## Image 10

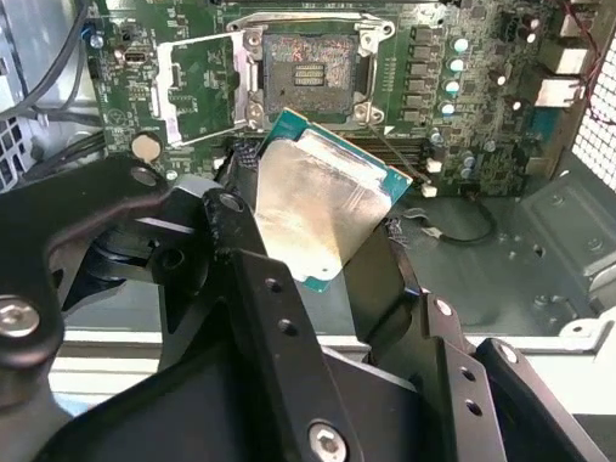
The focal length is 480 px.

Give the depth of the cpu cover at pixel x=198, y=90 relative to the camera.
316 mm
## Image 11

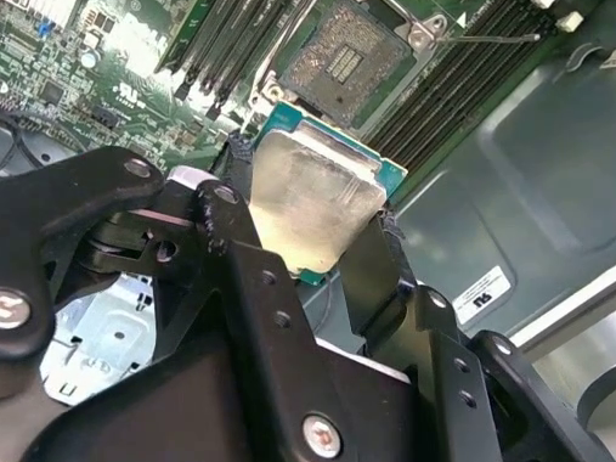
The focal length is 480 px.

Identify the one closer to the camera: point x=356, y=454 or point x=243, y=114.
point x=356, y=454
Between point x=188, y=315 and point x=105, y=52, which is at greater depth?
point x=105, y=52
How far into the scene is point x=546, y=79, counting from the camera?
279 mm
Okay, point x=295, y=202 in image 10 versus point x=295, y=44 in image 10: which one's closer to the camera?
point x=295, y=202 in image 10
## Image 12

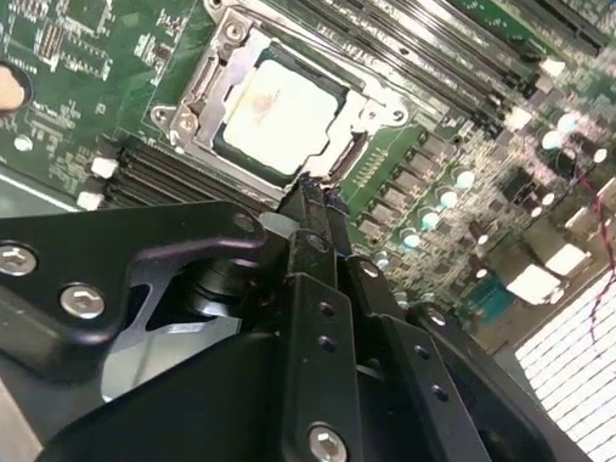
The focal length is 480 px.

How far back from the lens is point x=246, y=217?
112 mm
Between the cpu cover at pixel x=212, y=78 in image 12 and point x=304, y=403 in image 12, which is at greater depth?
the cpu cover at pixel x=212, y=78 in image 12
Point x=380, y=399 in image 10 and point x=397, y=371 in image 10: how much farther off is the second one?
22 mm
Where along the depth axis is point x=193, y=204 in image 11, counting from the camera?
109 mm
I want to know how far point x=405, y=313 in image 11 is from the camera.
121 mm
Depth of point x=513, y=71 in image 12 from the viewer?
213 mm
